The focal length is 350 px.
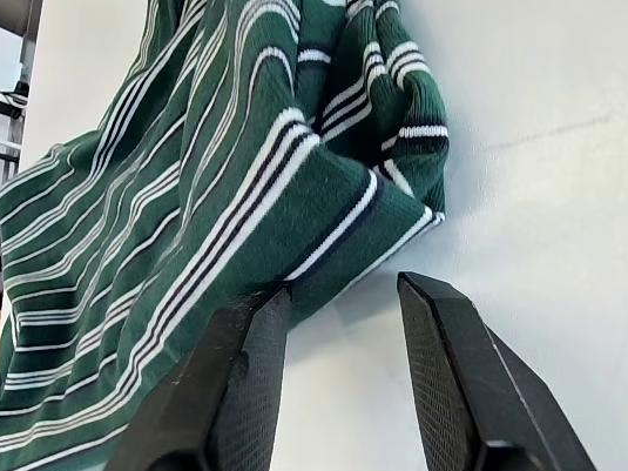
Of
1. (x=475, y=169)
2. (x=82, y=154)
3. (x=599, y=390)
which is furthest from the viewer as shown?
(x=82, y=154)

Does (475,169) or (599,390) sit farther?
(475,169)

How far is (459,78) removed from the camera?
109 millimetres

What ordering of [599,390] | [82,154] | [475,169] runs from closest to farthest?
[599,390]
[475,169]
[82,154]

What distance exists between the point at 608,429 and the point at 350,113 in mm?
105

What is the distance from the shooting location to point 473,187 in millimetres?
101

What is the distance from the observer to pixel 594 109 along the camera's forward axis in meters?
0.089

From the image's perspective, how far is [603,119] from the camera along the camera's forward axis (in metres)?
0.088

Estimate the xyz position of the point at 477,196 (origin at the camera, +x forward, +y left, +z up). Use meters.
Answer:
(0.099, -0.045, 0.011)

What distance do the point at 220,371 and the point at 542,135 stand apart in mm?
97

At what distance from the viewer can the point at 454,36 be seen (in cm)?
11.2

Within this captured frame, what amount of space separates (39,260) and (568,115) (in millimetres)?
340

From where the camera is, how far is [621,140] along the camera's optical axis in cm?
8.4

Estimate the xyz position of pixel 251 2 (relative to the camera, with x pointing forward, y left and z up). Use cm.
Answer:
(10.5, 1.7, 6.2)

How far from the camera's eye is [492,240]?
95 mm

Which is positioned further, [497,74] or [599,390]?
[497,74]

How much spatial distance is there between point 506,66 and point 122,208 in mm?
210

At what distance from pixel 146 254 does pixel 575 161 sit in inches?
7.15

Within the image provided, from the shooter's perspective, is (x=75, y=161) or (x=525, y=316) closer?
(x=525, y=316)

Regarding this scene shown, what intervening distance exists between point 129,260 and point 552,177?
0.194m

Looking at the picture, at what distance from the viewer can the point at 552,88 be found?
96mm

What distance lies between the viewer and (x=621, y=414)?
0.072m

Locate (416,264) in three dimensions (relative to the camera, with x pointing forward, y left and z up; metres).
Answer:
(0.104, -0.030, -0.009)
